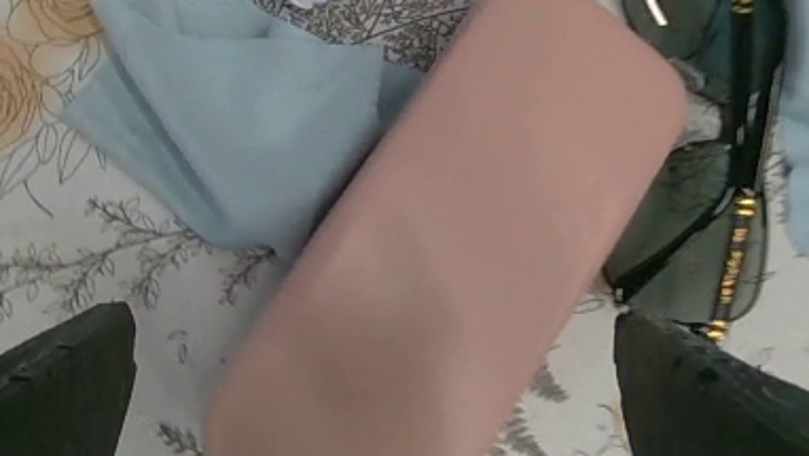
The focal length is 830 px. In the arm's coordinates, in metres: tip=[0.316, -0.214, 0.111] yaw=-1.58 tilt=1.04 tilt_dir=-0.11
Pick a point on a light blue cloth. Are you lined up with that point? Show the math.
Light blue cloth: pixel (242, 117)
Spot straight below the gripper: (326, 336)
Error right in the picture: about -0.023 m
Error up in the picture: about 0.060 m
Picture right, in the arm's axes = (cos(yaw), sin(yaw)) = (cos(-1.58), sin(-1.58)) = (-0.009, -1.000)
Picture up, in the arm's axes = (-sin(yaw), cos(yaw)) = (1.000, -0.009)
Move = error right * picture right + error up * picture up = -0.023 * (-0.009, -1.000) + 0.060 * (1.000, -0.009) = (0.060, 0.022) m
Target = tip + move = (0.316, -0.214) + (0.060, 0.022) = (0.376, -0.192) m
Distance to move = sqrt(0.060^2 + 0.022^2) = 0.064 m
Lined up (within 0.02 m)? 0.064 >= 0.02, so no
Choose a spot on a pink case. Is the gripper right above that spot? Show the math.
Pink case: pixel (373, 382)
Spot straight below the gripper: (326, 336)
Error right in the picture: about 0.013 m
Error up in the picture: about -0.012 m
Picture right, in the arm's axes = (cos(yaw), sin(yaw)) = (cos(-1.58), sin(-1.58)) = (-0.009, -1.000)
Picture up, in the arm's axes = (-sin(yaw), cos(yaw)) = (1.000, -0.009)
Move = error right * picture right + error up * picture up = 0.013 * (-0.009, -1.000) + (-0.012) * (1.000, -0.009) = (-0.012, -0.013) m
Target = tip + move = (0.316, -0.214) + (-0.012, -0.013) = (0.304, -0.227) m
Distance to move = sqrt((-0.012)^2 + (-0.013)^2) = 0.018 m
Lined up (within 0.02 m)? 0.018 < 0.02, so yes
